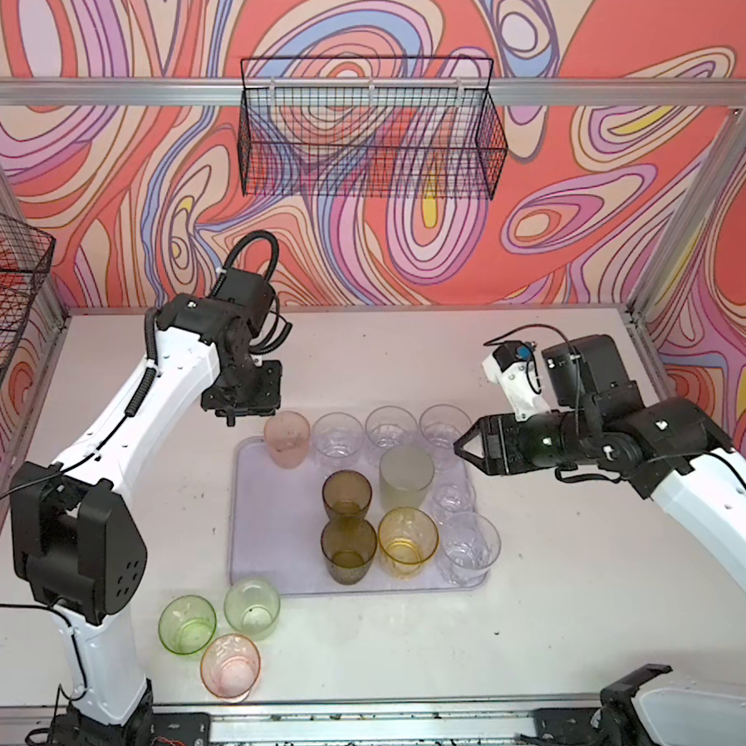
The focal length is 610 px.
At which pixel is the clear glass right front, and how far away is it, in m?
(470, 545), 0.915 m
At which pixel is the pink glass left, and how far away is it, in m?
(230, 666), 0.810 m
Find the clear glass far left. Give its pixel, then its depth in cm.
(389, 426), 99.9 cm
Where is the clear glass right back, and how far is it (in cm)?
(439, 425), 98.6 cm
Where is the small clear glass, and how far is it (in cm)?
(453, 496), 93.1 cm
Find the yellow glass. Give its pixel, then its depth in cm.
(408, 538), 90.6 cm
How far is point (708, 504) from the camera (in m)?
0.475
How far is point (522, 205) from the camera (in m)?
1.098
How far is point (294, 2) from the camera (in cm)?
84.9
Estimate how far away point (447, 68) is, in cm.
92.0
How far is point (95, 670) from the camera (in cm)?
57.6
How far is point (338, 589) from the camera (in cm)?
86.8
